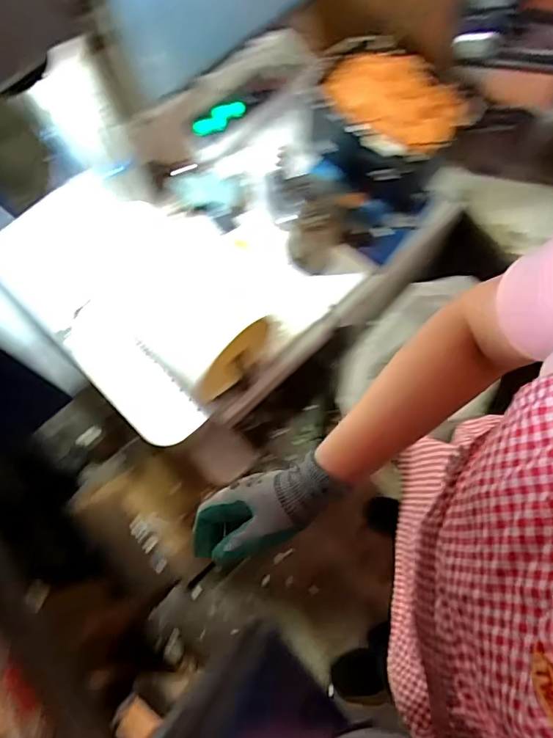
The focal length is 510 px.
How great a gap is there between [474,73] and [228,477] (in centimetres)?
117.8

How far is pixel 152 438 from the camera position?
0.902m

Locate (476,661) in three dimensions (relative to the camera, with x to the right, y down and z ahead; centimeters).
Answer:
(12.7, 18.6, 32.4)

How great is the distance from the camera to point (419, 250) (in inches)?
40.71

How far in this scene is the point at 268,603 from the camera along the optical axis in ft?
4.550

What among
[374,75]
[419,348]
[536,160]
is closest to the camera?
[419,348]

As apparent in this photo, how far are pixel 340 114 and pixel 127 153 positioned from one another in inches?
14.87

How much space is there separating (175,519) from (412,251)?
105.7cm

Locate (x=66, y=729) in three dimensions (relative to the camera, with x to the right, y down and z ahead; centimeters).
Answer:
(-24.0, 41.1, 58.2)

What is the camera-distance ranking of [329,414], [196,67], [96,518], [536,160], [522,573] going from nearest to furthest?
[522,573] → [536,160] → [196,67] → [96,518] → [329,414]

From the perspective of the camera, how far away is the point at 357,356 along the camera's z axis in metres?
1.156

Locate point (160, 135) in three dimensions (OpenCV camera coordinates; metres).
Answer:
(-0.258, -0.518, 1.132)

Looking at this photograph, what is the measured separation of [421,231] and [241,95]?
0.469 metres

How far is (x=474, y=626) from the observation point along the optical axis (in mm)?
328

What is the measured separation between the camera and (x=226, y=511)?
51.8cm

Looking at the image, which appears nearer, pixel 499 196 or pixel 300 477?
pixel 300 477

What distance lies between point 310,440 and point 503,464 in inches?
52.02

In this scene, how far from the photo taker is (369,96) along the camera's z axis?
901 millimetres

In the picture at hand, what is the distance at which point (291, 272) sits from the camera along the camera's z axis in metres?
1.039

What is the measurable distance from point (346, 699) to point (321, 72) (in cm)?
144.7

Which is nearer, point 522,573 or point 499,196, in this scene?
point 522,573

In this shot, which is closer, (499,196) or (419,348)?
(419,348)

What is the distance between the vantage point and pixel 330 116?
906mm
